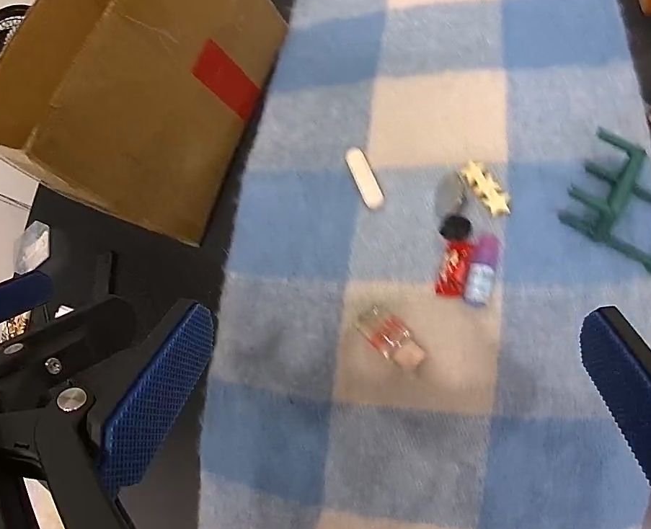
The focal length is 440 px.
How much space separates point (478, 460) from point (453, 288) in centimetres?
13.8

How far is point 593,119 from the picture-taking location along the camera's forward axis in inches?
12.52

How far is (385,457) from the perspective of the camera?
33.3cm

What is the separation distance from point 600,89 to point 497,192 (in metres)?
0.142

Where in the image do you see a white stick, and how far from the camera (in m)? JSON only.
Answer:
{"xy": [362, 180], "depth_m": 0.389}

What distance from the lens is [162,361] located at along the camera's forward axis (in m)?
0.094

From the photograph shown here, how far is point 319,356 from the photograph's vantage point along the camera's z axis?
1.231 feet

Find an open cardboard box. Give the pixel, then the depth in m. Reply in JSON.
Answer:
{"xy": [127, 99], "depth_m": 0.328}

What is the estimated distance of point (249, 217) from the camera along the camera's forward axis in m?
0.437

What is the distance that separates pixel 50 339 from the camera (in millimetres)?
120

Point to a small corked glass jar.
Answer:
[390, 336]

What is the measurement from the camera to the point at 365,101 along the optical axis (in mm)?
416

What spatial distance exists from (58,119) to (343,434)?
330mm

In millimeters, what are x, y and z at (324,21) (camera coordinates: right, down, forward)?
(-8, -283, 467)

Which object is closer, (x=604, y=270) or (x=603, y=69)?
(x=604, y=270)

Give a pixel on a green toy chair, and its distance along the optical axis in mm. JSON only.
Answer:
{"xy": [621, 203], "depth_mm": 244}

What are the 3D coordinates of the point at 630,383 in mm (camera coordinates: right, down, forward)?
(65, 30, 79)

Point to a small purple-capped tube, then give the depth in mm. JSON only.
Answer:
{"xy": [481, 277], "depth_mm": 321}

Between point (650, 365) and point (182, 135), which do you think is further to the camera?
point (182, 135)

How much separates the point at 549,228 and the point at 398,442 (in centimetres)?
20.8

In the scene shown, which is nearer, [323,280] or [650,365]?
[650,365]

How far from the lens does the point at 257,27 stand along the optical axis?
1.434 ft

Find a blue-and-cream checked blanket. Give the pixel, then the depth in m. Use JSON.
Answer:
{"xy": [430, 445], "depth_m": 0.322}
